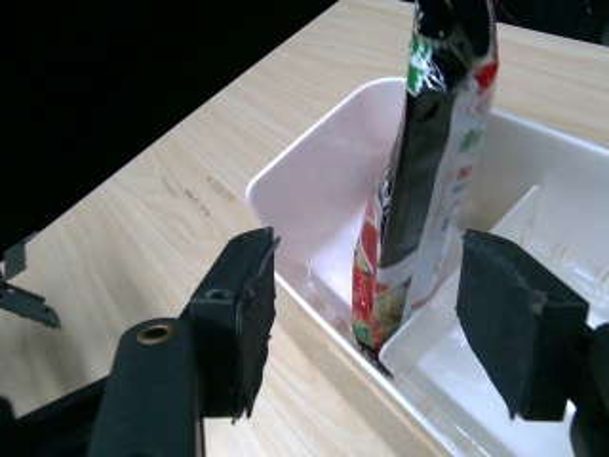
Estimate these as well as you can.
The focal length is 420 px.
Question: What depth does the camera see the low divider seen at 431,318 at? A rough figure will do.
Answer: approx. 0.21 meters

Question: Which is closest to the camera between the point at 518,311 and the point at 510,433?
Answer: the point at 518,311

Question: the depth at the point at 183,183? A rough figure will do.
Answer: approx. 0.43 meters

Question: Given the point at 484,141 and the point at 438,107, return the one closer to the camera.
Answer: the point at 438,107

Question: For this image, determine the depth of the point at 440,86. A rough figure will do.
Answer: approx. 0.12 meters

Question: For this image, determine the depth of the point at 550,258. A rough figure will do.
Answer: approx. 0.25 meters

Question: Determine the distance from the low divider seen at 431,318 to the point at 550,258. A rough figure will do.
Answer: approx. 0.10 meters

